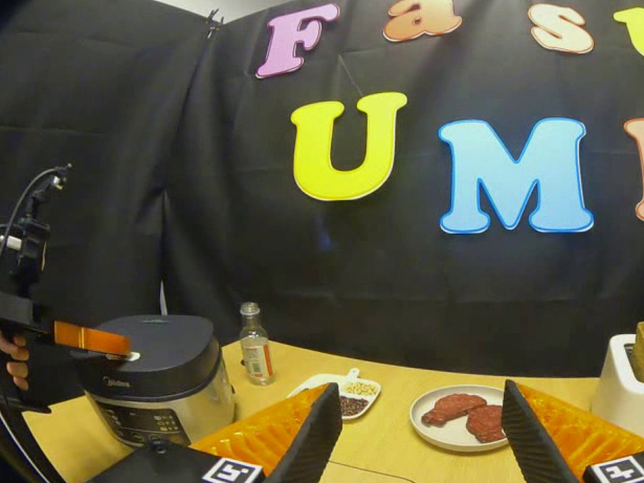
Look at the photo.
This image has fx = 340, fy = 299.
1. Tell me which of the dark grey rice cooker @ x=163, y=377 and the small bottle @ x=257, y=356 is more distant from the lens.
I'd go with the small bottle.
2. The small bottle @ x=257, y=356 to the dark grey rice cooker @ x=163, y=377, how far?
~31.9 centimetres
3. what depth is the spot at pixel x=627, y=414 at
21.7 centimetres.
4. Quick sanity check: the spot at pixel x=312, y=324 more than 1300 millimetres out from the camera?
No.
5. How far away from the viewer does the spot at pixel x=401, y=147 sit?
Its depth is about 74.8 centimetres.
